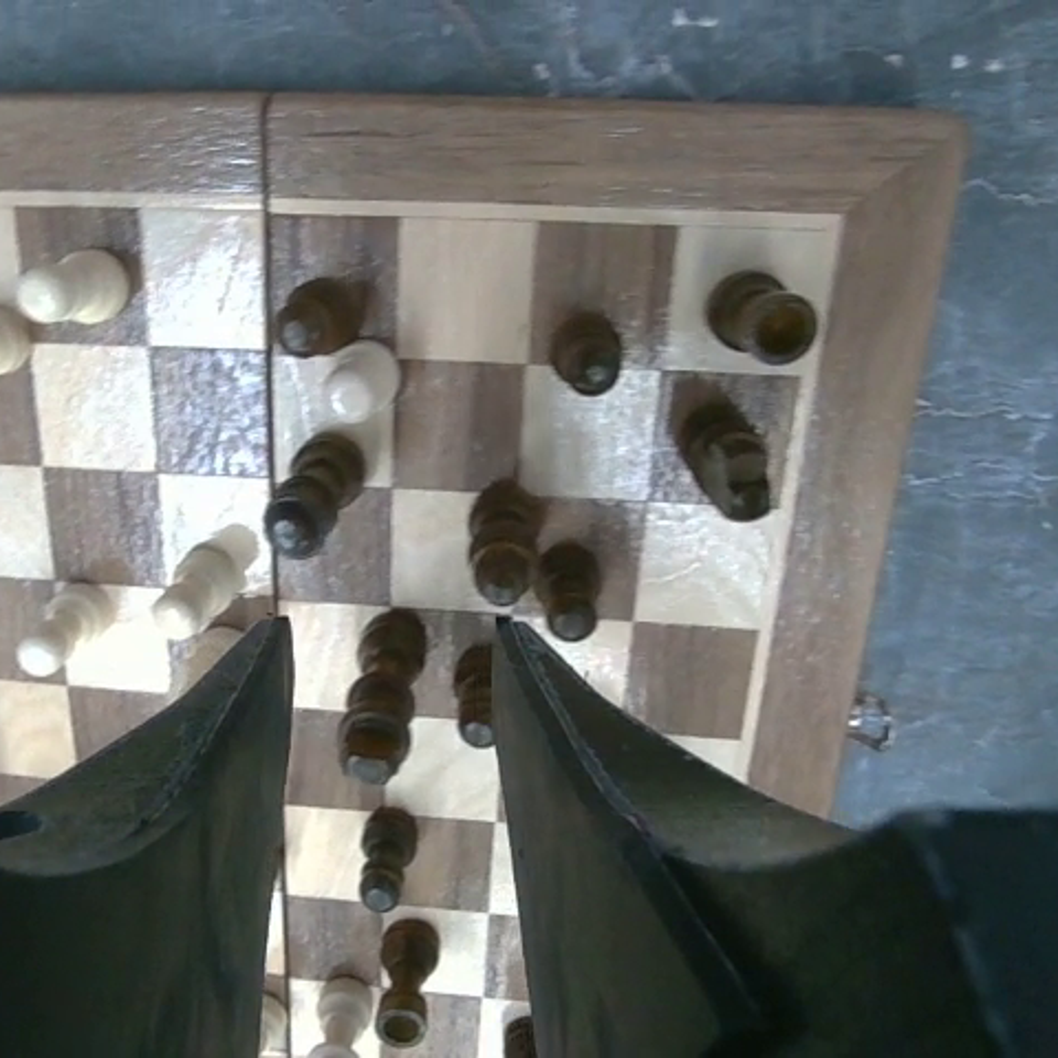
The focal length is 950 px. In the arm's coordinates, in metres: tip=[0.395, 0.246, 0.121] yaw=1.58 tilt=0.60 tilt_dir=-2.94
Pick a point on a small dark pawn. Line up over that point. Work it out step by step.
Small dark pawn: pixel (567, 567)
Where the gripper would land: (437, 505)
Offset right in the picture ≈ 0.031 m
Offset up in the picture ≈ -0.012 m
Picture right, in the arm's axes = (cos(yaw), sin(yaw)) = (cos(1.58), sin(1.58)) = (-0.009, 1.000)
Picture up, in the arm's axes = (-sin(yaw), cos(yaw)) = (-1.000, -0.009)
Move = offset right × picture right + offset up × picture up = 0.031 × (-0.009, 1.000) + (-0.012) × (-1.000, -0.009) = (0.012, 0.031) m
Target = tip + move = (0.395, 0.246) + (0.012, 0.031) = (0.407, 0.277) m
Length of the move = √(0.012² + 0.031²) = 0.033 m
Lined up before moving (within 0.02 m)? 0.033 ≥ 0.02, so no
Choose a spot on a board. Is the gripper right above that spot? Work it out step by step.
Board: pixel (508, 214)
Where the gripper would land: (437, 505)
Offset right in the picture ≈ 0.016 m
Offset up in the picture ≈ 0.065 m
Picture right, in the arm's axes = (cos(yaw), sin(yaw)) = (cos(1.58), sin(1.58)) = (-0.009, 1.000)
Picture up, in the arm's axes = (-sin(yaw), cos(yaw)) = (-1.000, -0.009)
Move = offset right × picture right + offset up × picture up = 0.016 × (-0.009, 1.000) + 0.065 × (-1.000, -0.009) = (-0.065, 0.015) m
Target = tip + move = (0.395, 0.246) + (-0.065, 0.015) = (0.330, 0.261) m
Length of the move = √((-0.065)² + 0.015²) = 0.067 m
Lined up (within 0.02 m)? 0.067 ≥ 0.02, so no
